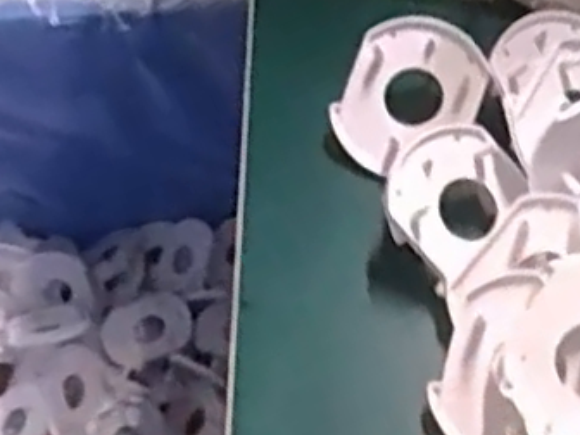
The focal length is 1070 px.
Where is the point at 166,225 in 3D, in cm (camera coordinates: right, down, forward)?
(-10.8, 0.6, 95.1)

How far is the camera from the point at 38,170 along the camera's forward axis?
0.902 metres

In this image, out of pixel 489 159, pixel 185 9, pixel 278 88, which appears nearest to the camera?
pixel 489 159

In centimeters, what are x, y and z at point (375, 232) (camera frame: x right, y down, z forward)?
(3.5, 0.6, 44.2)

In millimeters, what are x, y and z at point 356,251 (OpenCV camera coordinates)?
(28, 14, 442)

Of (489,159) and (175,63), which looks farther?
(175,63)

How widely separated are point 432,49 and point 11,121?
0.484 meters

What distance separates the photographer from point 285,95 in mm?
507

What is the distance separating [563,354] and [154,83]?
518mm

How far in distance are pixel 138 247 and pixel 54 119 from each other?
15.5 centimetres

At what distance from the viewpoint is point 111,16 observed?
0.783m

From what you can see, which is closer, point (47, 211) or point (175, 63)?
point (175, 63)

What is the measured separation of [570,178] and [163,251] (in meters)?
0.581

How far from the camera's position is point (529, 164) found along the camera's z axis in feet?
1.317

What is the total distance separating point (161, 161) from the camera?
878mm

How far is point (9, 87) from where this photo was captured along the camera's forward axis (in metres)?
0.822

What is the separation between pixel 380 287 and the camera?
432mm

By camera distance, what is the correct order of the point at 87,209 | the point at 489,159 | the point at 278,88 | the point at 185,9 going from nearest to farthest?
the point at 489,159, the point at 278,88, the point at 185,9, the point at 87,209

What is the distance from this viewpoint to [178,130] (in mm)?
849

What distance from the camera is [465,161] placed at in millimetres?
428

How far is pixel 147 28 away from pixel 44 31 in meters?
0.075

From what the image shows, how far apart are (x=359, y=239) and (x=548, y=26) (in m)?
0.125

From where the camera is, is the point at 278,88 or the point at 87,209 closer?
the point at 278,88
